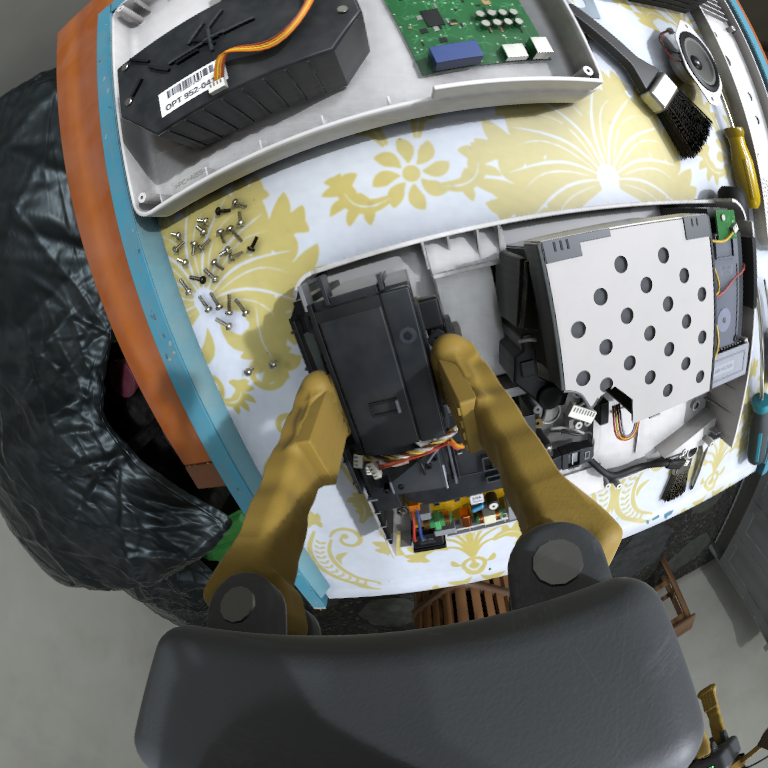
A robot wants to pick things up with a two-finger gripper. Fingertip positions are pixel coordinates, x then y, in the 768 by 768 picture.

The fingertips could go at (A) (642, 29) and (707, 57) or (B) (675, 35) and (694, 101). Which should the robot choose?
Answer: A

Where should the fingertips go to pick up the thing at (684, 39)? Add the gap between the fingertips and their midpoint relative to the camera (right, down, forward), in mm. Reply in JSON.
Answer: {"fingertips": [[666, 23], [701, 114]], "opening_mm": 90, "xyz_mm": [239, -251, 100]}

